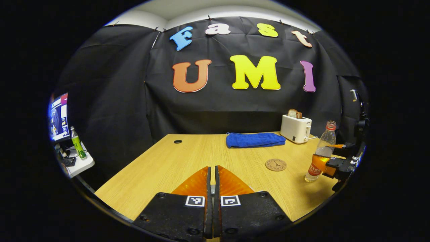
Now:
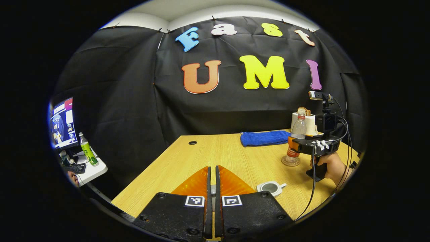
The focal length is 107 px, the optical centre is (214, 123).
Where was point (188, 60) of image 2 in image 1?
[179, 59]
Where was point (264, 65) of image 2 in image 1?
[255, 65]
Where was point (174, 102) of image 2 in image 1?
[163, 100]
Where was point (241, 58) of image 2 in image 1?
[231, 58]
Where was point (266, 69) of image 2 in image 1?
[256, 69]
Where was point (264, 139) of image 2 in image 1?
[250, 141]
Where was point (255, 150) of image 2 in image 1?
[239, 152]
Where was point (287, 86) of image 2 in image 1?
[278, 87]
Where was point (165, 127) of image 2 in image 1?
[153, 125]
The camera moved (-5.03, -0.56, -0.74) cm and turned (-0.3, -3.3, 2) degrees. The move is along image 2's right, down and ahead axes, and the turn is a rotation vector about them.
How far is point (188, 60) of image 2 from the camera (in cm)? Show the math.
Match in image 1: (179, 59)
Lens distortion: too large to triangulate
Depth by eye ≈ 73.9 cm
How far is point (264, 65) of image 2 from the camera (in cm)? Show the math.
Match in image 1: (255, 65)
Lens distortion: too large to triangulate
Depth by eye ≈ 60.1 cm
